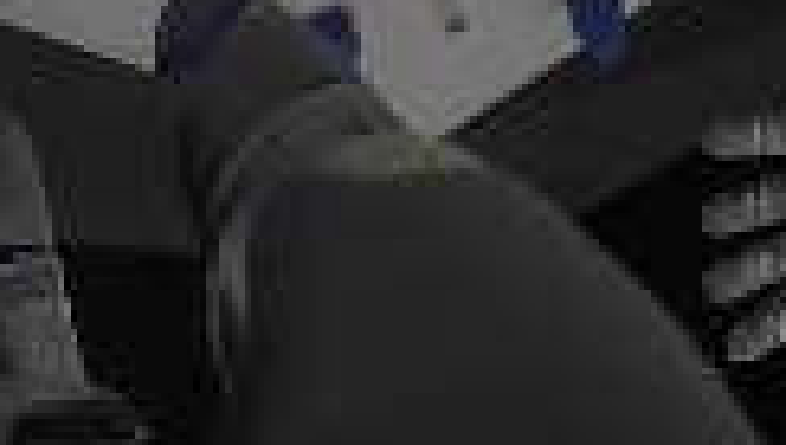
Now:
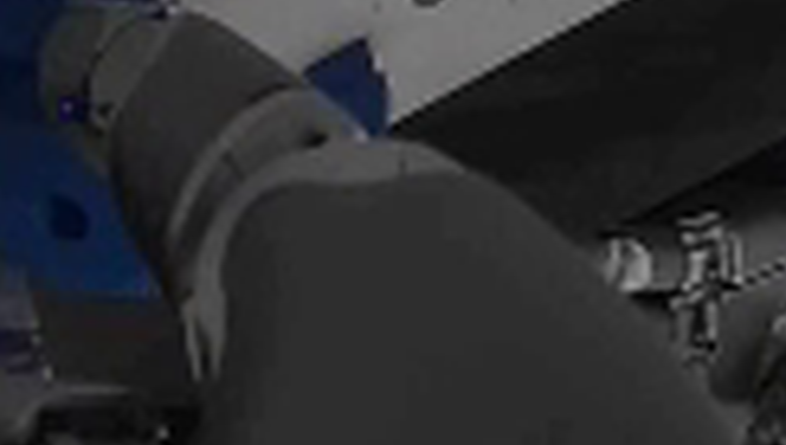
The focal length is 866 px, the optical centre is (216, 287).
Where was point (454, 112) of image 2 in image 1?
[665, 10]
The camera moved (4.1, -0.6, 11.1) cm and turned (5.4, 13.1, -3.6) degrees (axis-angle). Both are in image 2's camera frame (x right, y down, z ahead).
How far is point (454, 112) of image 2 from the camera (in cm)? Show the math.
In image 1: (665, 10)
Lens distortion: too large to triangulate
Depth by eye ~ 29.5 cm
